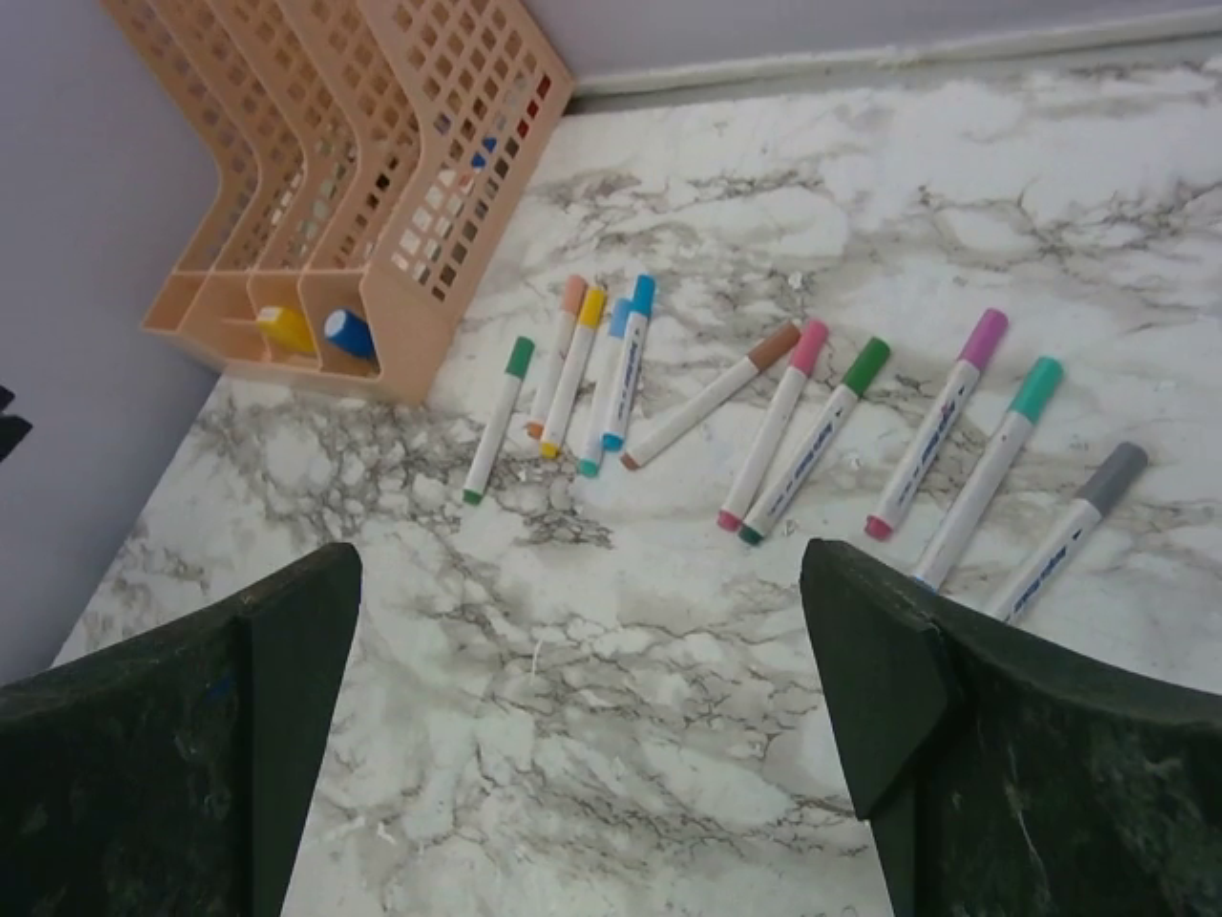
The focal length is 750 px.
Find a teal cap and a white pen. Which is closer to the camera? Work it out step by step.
Teal cap: pixel (1045, 373), depth ≈ 33.0 cm
White pen: pixel (749, 478), depth ≈ 38.5 cm
Comparison: 33.0 < 38.5
Answer: teal cap
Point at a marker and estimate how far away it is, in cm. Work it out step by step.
Position in the image: (978, 352)
Edge pixels: (874, 538), (1000, 313)
Size in the image = √((1000 - 874)² + (538 - 313)²) = 258 px
Real size ≈ 12.2 cm
Depth = focal length × real size / size in the image = 750 × 12.2 / 258 = 35.5 cm
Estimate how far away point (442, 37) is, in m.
0.536
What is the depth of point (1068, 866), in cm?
6.8
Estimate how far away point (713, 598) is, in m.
0.378
